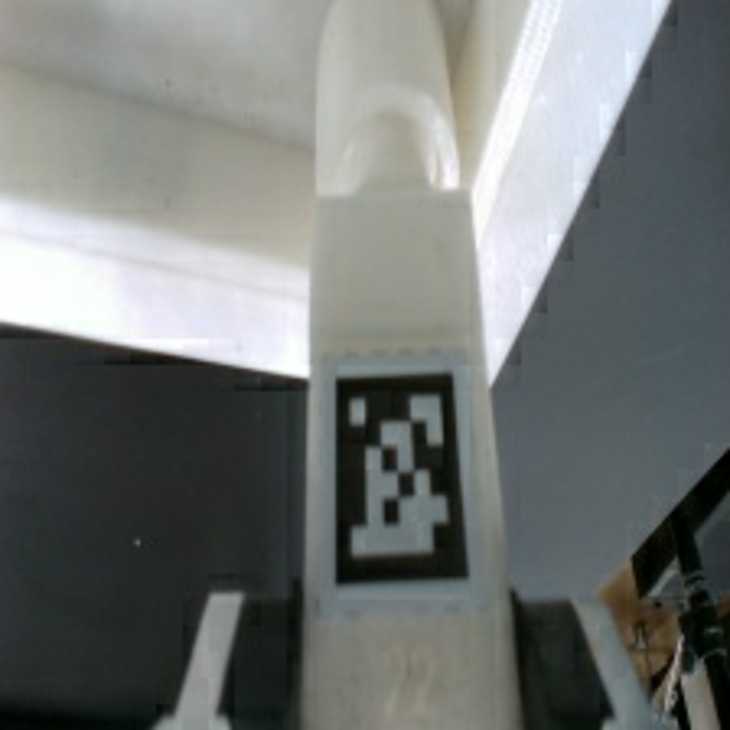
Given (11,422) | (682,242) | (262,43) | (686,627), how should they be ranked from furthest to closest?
(686,627), (11,422), (682,242), (262,43)

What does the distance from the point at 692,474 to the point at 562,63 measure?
7.86 inches

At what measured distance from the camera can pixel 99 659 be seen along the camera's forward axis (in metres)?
0.333

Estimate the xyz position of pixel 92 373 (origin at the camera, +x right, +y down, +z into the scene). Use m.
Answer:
(-0.103, 0.003, 0.193)

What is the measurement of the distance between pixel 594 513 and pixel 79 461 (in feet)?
0.806

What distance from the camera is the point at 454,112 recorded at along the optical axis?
0.131 meters

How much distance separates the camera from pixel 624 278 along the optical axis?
0.183m

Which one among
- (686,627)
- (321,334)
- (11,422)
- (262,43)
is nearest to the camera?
(321,334)

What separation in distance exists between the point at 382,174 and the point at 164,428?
152 mm

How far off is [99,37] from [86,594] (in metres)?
0.218

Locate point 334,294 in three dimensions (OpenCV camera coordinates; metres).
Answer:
(-0.006, -0.006, 0.081)

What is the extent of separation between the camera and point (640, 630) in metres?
2.359

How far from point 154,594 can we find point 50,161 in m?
0.202

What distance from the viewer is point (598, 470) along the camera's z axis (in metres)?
0.247

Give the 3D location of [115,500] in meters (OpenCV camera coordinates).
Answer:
(-0.117, 0.037, 0.238)

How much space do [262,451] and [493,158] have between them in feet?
0.458

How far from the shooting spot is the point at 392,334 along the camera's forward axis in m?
0.080

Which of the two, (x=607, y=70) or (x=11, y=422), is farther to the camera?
(x=11, y=422)

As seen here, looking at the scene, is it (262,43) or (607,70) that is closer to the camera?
(607,70)

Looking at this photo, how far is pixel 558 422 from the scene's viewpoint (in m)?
0.225

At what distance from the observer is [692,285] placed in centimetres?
18.7

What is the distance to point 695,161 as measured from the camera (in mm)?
159
